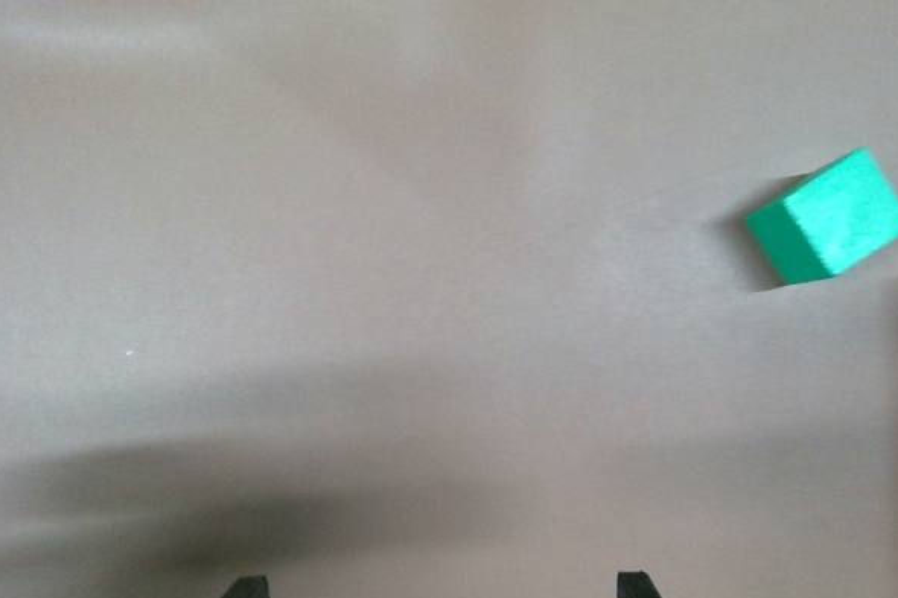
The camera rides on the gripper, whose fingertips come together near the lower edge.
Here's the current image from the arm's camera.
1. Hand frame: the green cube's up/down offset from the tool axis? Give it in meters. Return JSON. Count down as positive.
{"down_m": -0.122}
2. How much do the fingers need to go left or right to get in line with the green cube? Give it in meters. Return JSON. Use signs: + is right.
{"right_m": 0.195}
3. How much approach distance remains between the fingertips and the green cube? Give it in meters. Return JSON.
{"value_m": 0.147}
